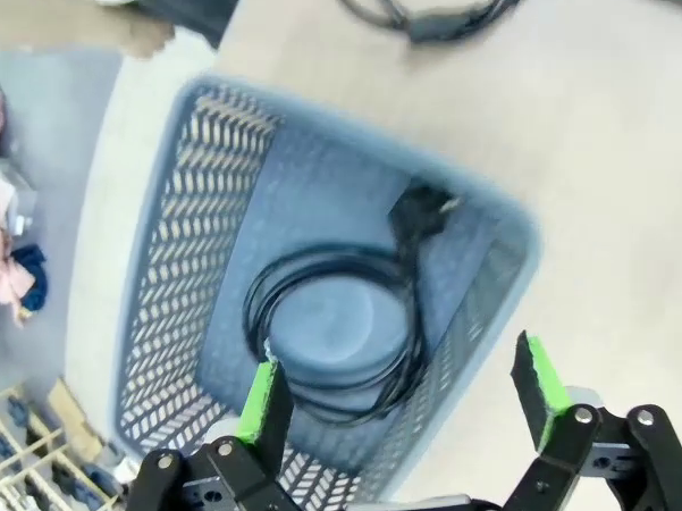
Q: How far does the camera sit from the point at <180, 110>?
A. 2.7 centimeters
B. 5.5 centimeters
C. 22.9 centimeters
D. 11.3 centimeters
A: C. 22.9 centimeters
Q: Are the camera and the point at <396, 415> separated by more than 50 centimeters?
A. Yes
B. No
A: B. No
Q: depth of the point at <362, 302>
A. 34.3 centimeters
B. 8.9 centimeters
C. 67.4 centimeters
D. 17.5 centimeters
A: A. 34.3 centimeters
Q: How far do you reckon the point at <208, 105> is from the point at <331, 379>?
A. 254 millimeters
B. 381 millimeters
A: A. 254 millimeters
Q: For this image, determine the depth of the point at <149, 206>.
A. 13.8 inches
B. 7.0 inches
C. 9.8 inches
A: C. 9.8 inches
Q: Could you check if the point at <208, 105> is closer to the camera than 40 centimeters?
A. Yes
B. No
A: A. Yes
